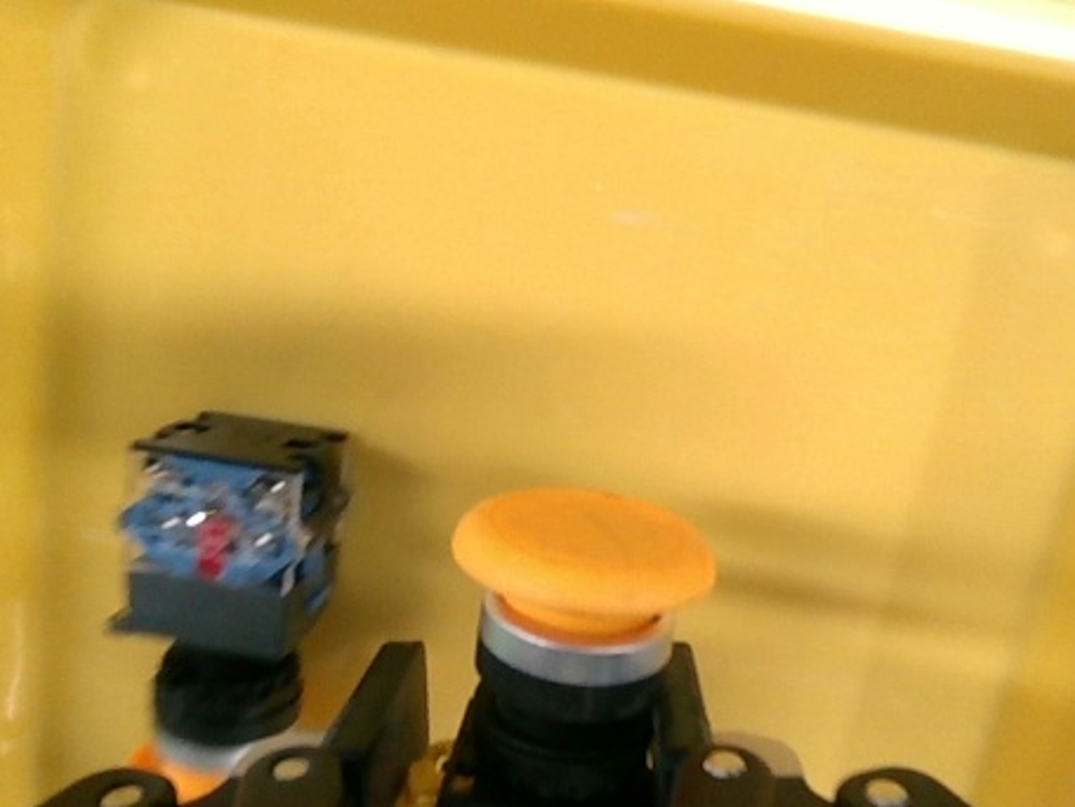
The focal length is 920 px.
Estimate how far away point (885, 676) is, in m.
0.20
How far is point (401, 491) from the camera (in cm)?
19.8
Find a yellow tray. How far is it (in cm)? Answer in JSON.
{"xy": [922, 237], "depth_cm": 18.1}
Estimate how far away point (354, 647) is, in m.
0.21
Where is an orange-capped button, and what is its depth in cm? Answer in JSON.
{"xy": [583, 550], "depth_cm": 13.3}
